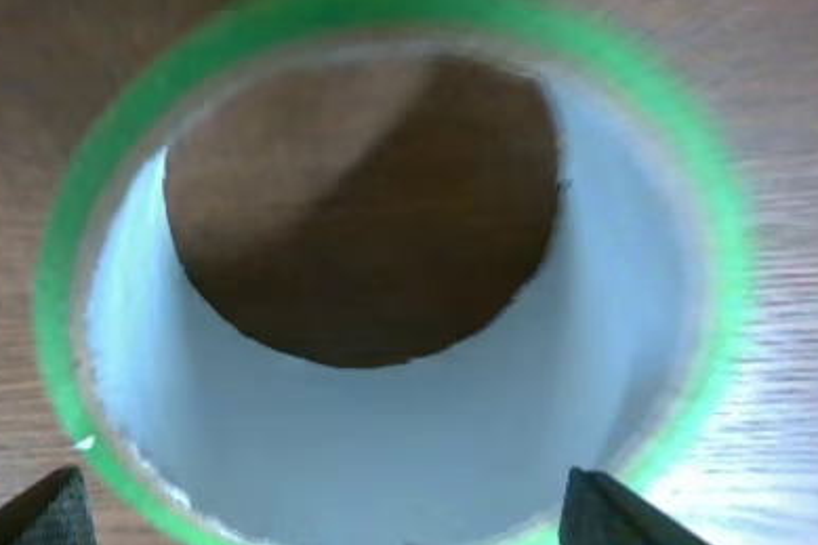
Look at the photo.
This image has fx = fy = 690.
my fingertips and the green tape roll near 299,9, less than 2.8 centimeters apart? no
